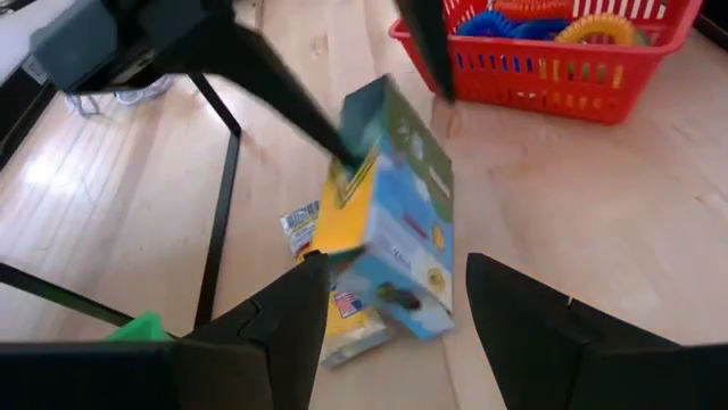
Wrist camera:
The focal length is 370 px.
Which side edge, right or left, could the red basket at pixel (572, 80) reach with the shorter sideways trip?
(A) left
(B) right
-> B
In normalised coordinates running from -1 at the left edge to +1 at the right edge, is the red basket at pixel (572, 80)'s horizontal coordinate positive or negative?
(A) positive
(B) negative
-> A
